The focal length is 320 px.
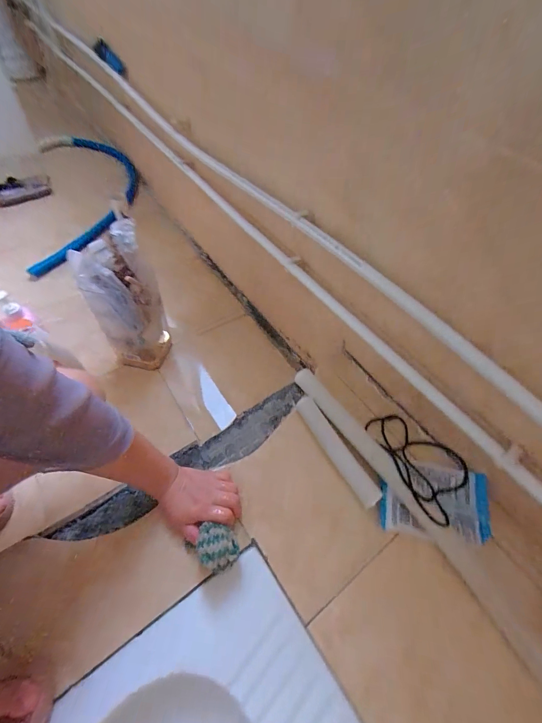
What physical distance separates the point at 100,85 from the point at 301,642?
169.8 cm

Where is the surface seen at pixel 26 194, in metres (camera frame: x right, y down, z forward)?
(-0.899, -0.615, 1.163)

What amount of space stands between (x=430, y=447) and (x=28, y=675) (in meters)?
0.62

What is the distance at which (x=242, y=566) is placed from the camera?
16.90 inches

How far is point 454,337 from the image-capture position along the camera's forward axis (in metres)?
0.43

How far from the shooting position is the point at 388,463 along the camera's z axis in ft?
1.65

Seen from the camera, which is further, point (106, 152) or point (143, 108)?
point (106, 152)

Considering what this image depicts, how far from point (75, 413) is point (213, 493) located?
8.75 inches

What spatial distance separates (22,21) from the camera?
1482 mm

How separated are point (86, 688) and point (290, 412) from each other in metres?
0.42

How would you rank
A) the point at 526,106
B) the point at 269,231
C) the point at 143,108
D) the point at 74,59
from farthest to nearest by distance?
the point at 74,59 → the point at 143,108 → the point at 269,231 → the point at 526,106

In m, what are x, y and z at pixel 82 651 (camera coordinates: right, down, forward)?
(-0.222, 0.342, 0.372)

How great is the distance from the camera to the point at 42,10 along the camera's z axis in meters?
1.20

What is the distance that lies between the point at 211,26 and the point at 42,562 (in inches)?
29.43

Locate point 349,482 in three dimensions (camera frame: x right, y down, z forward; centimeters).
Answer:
(12.5, 19.2, 50.1)

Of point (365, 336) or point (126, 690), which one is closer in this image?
point (126, 690)

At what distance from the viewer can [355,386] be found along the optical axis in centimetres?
60.9

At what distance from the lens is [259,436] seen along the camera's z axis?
0.55 m

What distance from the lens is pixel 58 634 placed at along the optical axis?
379 millimetres

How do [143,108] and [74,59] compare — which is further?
[74,59]

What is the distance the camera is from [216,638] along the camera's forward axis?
38.7 centimetres

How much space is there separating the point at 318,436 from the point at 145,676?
37.3 centimetres

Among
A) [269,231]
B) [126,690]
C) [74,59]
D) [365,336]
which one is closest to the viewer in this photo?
[126,690]
